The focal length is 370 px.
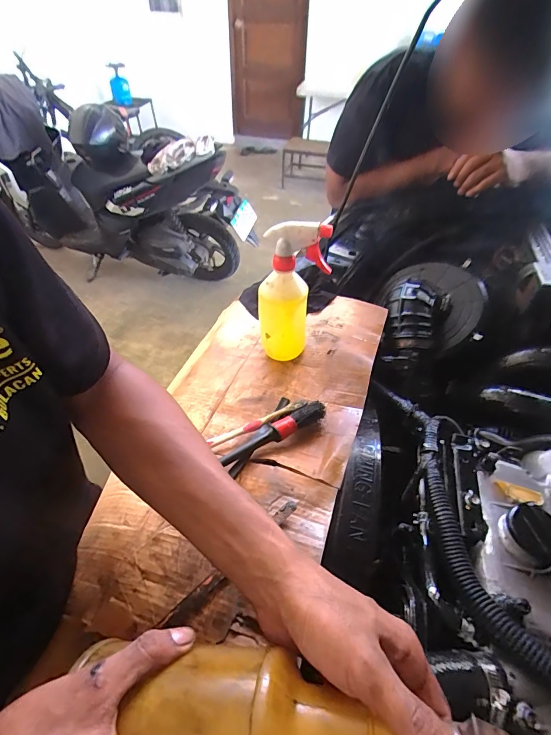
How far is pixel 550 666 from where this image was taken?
324 mm

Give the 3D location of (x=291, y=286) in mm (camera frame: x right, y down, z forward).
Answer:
(22, -112, 517)

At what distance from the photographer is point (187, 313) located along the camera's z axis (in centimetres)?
222.3

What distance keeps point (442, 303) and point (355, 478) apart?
18.23 inches

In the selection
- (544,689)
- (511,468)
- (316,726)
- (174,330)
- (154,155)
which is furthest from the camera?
(174,330)

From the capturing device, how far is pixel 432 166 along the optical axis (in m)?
0.855

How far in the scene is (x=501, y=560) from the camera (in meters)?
0.403

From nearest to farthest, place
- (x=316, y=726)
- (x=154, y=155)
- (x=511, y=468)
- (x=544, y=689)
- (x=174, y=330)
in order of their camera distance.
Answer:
(x=316, y=726) → (x=544, y=689) → (x=511, y=468) → (x=154, y=155) → (x=174, y=330)

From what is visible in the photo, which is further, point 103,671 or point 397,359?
point 397,359

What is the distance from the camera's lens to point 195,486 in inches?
12.09

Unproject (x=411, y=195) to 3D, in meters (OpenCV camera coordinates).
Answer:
(0.314, -0.396, 0.863)

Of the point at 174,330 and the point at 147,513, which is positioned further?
the point at 174,330

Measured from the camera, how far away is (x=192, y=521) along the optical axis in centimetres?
30.5

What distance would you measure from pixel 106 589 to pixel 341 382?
382 mm

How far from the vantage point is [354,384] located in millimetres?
553

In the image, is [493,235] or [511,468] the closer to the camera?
[511,468]

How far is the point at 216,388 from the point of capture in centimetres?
56.2

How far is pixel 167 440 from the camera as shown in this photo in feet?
1.064

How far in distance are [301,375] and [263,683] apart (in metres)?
0.390

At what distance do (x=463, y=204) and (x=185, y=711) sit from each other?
0.939 m

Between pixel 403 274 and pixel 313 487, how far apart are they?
610mm

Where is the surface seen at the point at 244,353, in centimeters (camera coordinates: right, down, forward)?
(-5.0, -2.3, 61.5)

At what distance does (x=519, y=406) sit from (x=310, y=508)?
0.444 m
